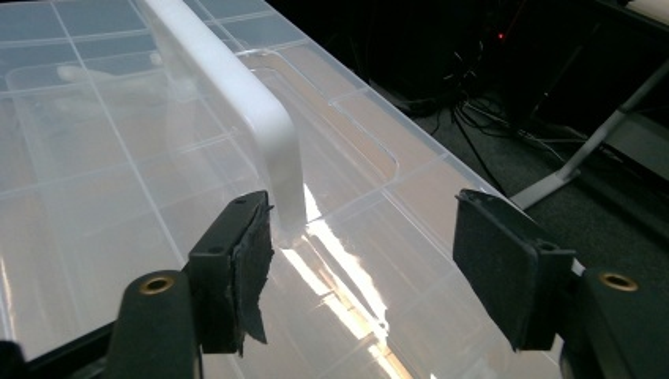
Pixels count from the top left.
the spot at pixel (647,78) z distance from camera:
1.23 m
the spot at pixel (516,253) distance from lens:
0.07 m
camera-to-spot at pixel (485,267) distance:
0.09 m
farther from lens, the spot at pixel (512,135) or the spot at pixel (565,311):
the spot at pixel (512,135)
